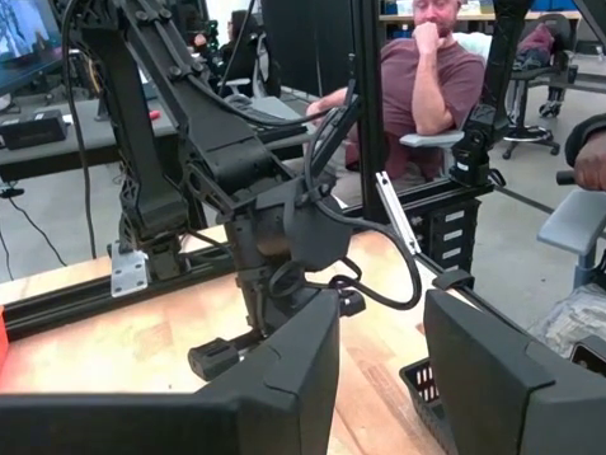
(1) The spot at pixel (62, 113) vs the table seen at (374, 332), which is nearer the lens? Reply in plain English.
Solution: Between the spot at pixel (62, 113) and the table seen at (374, 332), the lens is nearest to the table seen at (374, 332).
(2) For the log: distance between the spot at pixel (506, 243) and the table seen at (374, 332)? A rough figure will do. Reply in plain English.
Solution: Measured in 3D, the distance from the spot at pixel (506, 243) to the table seen at (374, 332) is 195 cm.
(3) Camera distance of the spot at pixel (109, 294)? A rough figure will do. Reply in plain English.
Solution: The camera sees the spot at pixel (109, 294) at a depth of 63 cm.
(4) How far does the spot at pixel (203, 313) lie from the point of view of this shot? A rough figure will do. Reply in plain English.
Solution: Seen from the camera, the spot at pixel (203, 313) lies at a depth of 59 cm.
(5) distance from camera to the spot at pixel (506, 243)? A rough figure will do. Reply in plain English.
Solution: From the viewpoint of this photo, the spot at pixel (506, 243) is 217 cm away.
